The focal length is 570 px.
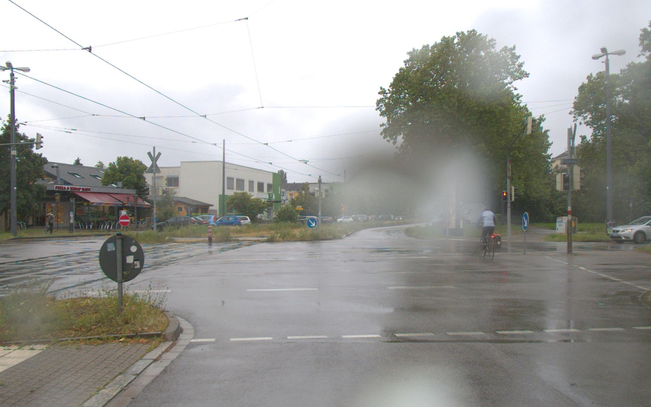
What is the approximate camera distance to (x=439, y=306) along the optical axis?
31.4 feet

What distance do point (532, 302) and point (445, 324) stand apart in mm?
2801

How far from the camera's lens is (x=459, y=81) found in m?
45.5

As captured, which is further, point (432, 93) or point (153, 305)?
point (432, 93)

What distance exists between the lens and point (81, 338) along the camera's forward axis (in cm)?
672

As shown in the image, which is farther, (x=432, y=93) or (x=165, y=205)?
(x=165, y=205)

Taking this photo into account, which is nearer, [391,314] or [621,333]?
[621,333]

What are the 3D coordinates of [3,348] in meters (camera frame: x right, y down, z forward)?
(-3.52, 1.51, 6.34)

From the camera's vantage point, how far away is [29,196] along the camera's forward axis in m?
45.3

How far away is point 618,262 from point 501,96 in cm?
2859

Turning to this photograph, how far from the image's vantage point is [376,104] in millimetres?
51968

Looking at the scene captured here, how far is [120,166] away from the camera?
6328 cm

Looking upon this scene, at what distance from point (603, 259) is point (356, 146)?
53.6ft

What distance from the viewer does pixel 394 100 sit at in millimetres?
49120

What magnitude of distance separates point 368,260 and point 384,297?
777cm

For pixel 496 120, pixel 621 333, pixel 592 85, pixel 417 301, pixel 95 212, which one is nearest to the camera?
pixel 621 333

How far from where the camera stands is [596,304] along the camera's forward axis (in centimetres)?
1001

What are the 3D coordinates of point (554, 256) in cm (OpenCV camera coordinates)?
(773, 170, 1926)

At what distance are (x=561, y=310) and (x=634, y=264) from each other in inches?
338

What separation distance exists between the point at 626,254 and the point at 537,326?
14136 millimetres

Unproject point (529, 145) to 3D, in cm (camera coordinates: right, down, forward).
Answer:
(1675, -456, 4690)

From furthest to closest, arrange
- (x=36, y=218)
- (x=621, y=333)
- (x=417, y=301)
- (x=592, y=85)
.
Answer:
(x=36, y=218) > (x=592, y=85) > (x=417, y=301) > (x=621, y=333)

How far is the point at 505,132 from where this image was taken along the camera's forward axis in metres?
45.0
